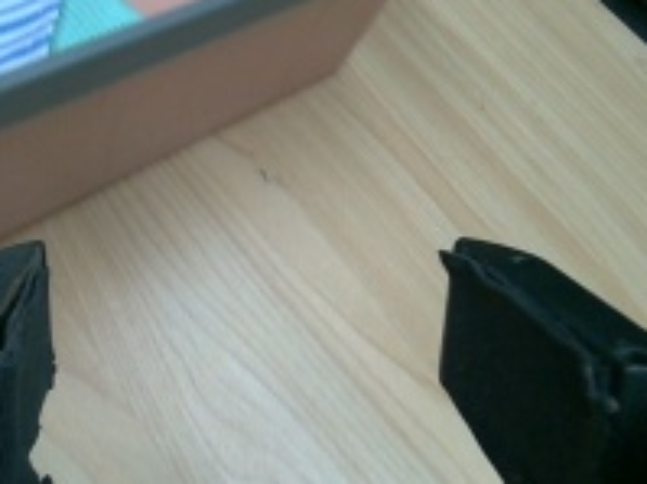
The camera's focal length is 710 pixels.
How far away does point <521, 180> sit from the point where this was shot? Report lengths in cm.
Approximately 32.7 cm.

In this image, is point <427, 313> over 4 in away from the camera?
yes

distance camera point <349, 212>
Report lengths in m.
Its depth is about 0.282 m.

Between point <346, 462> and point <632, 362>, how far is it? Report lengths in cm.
Around 17.0 cm, point to point.

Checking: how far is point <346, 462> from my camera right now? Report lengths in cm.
Depth: 23.2 cm.

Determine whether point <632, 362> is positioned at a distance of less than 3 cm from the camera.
no

